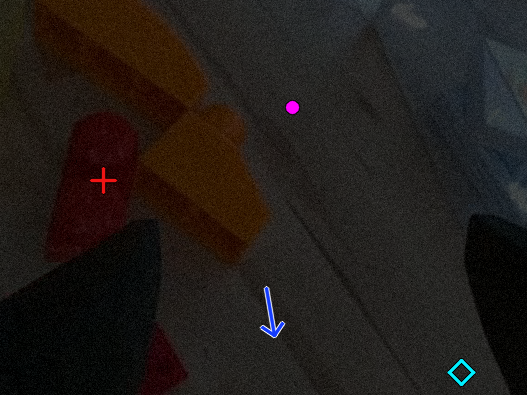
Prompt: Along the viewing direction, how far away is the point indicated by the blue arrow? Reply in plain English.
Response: From the viewpoint of this photo, the point indicated by the blue arrow is 11.2 inches away.

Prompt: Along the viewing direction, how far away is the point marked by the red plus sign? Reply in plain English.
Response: Relative to the camera, the point marked by the red plus sign sits at a depth of 10.0 inches.

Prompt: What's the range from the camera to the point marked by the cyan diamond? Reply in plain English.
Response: The point marked by the cyan diamond lies at roughly 12.0 inches from the camera.

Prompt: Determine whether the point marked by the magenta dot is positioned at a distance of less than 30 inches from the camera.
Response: Yes.

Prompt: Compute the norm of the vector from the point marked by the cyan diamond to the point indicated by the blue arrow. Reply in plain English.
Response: distance from the point marked by the cyan diamond to the point indicated by the blue arrow is roughly 3.9 inches

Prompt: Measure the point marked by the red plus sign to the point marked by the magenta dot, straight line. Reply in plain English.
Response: In the real scene, the point marked by the red plus sign and the point marked by the magenta dot are separated by 5.2 inches, point to point.

